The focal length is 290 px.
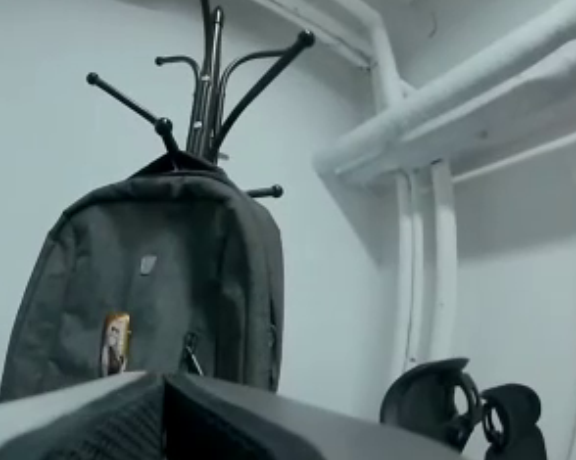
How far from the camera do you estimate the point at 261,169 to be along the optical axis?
1.38 m

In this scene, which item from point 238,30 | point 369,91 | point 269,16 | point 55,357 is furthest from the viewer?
point 369,91

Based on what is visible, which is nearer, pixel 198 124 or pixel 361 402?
pixel 198 124

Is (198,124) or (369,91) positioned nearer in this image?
(198,124)

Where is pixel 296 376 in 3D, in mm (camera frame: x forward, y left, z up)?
(1286, -68, -643)

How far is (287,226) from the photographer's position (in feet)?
4.60

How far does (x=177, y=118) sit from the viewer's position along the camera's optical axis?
1175mm

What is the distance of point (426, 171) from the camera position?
4.850ft

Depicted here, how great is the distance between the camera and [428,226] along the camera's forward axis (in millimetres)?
1412

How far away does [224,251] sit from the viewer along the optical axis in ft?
0.86

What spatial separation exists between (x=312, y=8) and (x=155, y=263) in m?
1.66

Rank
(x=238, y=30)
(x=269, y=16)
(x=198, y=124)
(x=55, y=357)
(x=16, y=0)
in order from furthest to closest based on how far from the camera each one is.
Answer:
1. (x=269, y=16)
2. (x=238, y=30)
3. (x=16, y=0)
4. (x=198, y=124)
5. (x=55, y=357)

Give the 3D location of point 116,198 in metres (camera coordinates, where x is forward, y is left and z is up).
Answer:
(0.301, 0.195, 0.038)

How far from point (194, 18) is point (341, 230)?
1382 millimetres

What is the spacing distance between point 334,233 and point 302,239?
213mm

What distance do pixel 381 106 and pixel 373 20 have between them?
1.498ft

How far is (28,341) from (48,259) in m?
0.10

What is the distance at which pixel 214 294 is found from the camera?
262 mm

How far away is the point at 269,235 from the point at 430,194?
1.36 meters

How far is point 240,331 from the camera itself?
0.749 ft

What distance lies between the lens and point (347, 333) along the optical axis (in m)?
1.51

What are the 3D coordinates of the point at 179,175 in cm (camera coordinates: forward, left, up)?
(31.1, 11.8, 6.2)

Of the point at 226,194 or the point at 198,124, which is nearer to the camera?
the point at 226,194
